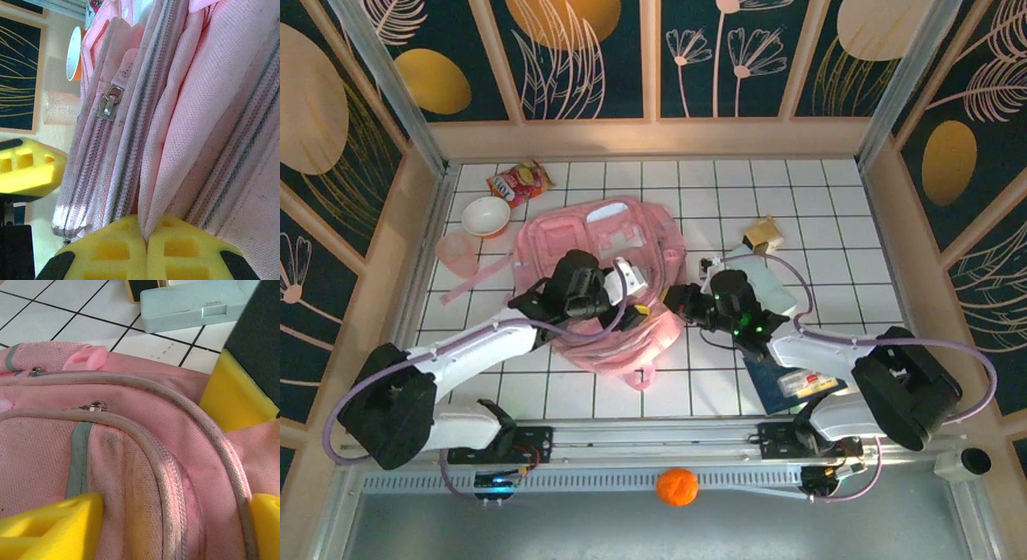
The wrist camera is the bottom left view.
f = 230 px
> how far to strafe and how far to raise or lower to aim at the pale-blue case at (191, 306)
Tell me briefly.
Translate 0.022 m right and 0.073 m up.
> Estimate how much forward motion is left before the fingertips draw even with the pale-blue case at (191, 306). Tell me briefly.
About 0.270 m along the axis.
